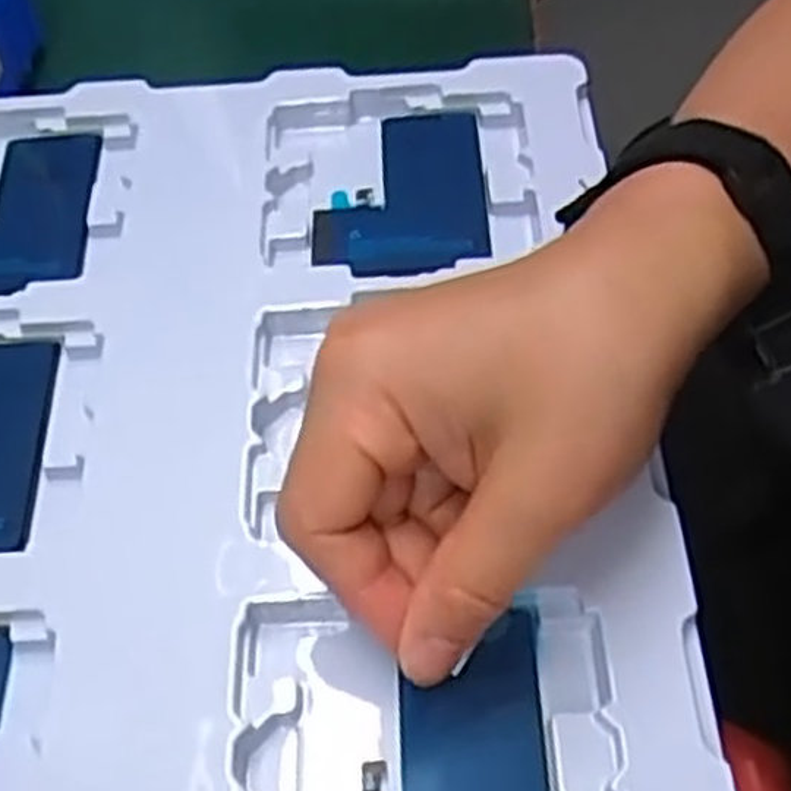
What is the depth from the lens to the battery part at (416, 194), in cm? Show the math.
Edge pixels: (313, 218), (489, 218)
Actual size parallel to the image plane ≈ 6.1 cm
Size in the image = 489 − 313 = 176 px
Focal length ≈ 1100 px
Depth = focal length × actual size ÷ size in the image = 1100 × 6.1 ÷ 176 = 38.1 cm
